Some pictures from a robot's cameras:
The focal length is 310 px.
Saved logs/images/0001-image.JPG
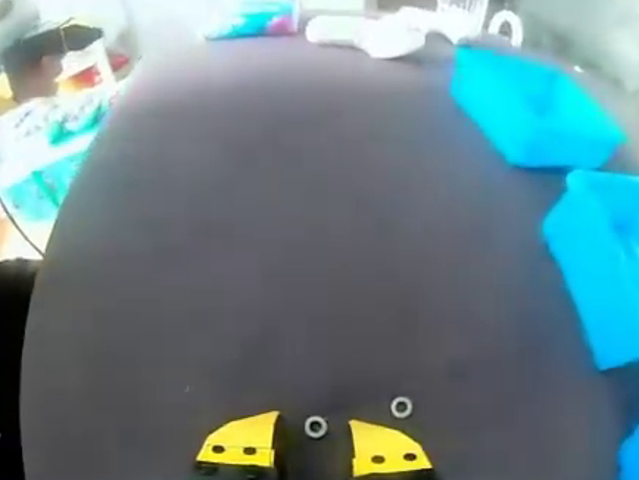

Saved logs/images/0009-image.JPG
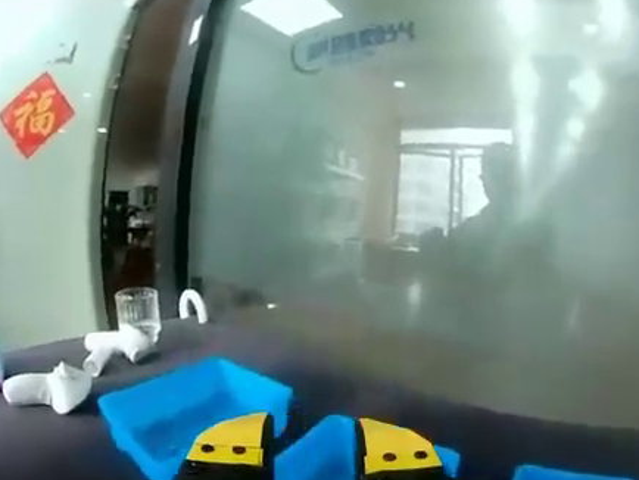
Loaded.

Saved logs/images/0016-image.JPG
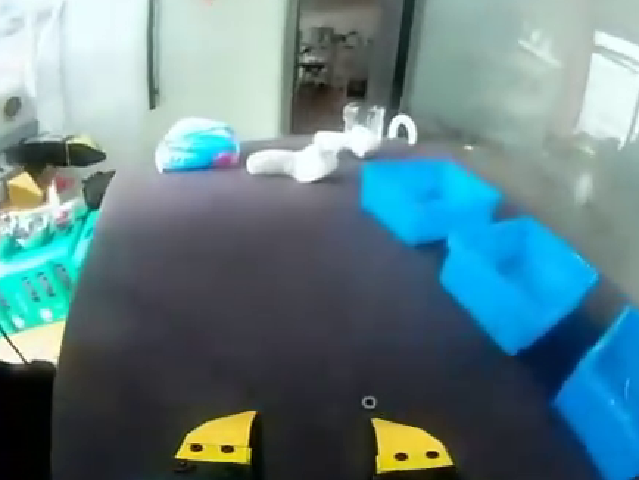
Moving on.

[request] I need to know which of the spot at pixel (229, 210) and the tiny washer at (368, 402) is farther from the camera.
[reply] the spot at pixel (229, 210)
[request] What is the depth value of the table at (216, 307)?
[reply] 244 mm
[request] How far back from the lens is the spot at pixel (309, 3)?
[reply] 1283 mm
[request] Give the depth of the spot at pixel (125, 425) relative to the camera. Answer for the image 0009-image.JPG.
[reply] 207 mm
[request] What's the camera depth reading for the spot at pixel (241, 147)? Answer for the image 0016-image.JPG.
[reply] 587 mm
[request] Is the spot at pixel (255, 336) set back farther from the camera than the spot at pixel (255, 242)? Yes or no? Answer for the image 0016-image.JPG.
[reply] no
